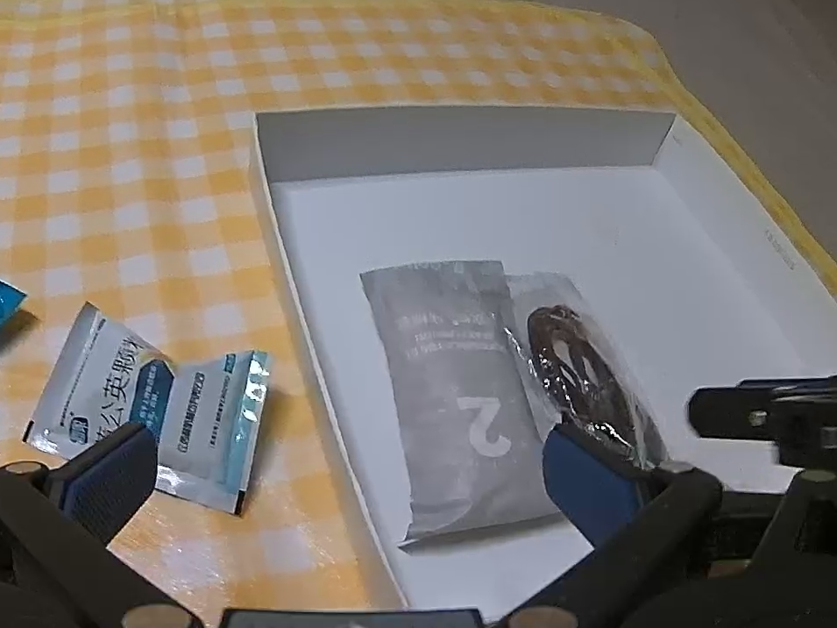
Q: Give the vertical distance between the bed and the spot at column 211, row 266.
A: It's 0.0cm up.
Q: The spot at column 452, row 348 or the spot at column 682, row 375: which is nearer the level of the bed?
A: The spot at column 682, row 375 is lower.
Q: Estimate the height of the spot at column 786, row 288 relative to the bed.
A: It's 2.9cm up.
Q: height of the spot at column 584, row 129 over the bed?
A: Its height is 3.0cm.
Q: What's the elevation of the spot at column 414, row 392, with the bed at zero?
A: Its height is 2.4cm.
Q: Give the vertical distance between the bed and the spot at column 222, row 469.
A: Its height is 1.6cm.
